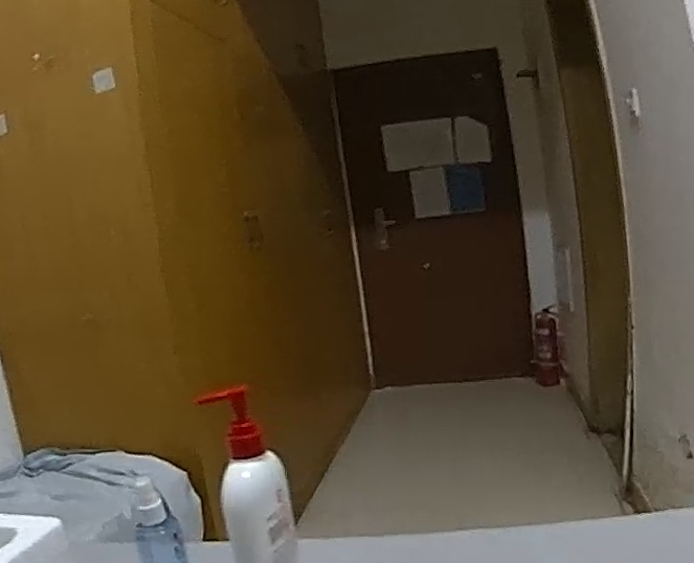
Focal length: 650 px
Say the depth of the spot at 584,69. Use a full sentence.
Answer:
The spot at 584,69 appears at a camera distance of 102.0 inches.
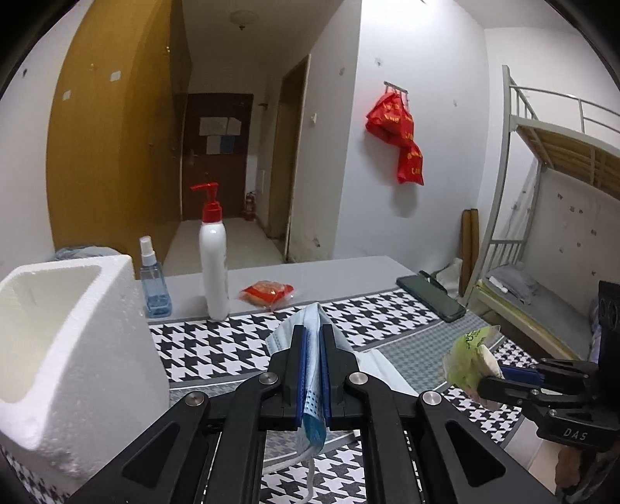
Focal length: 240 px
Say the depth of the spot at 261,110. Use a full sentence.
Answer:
The spot at 261,110 appears at a camera distance of 121.4 inches.
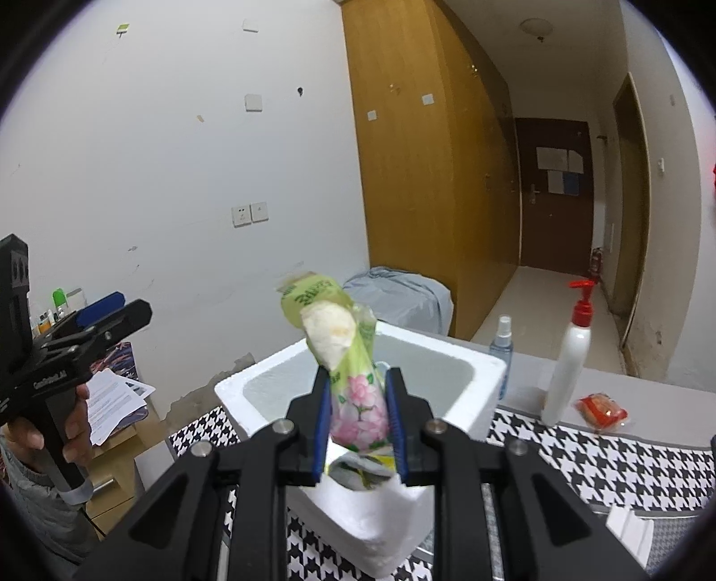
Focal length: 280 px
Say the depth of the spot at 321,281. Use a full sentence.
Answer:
The spot at 321,281 appears at a camera distance of 5.2 inches.
